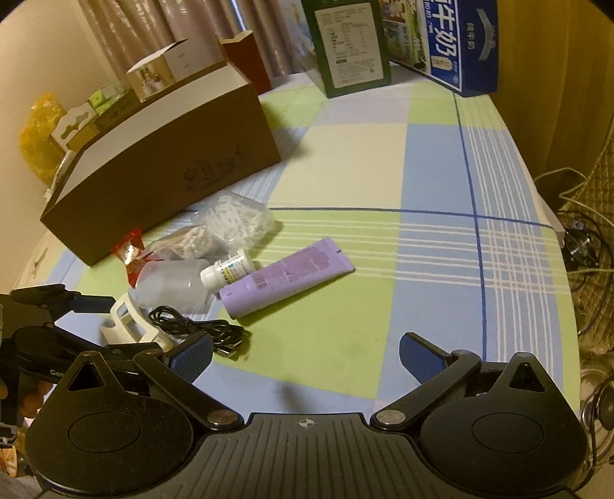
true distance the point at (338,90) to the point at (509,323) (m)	0.450
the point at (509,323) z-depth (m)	0.179
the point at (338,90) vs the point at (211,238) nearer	point at (211,238)
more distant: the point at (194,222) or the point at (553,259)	point at (194,222)
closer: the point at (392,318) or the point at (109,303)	point at (392,318)
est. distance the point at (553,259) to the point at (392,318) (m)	0.170
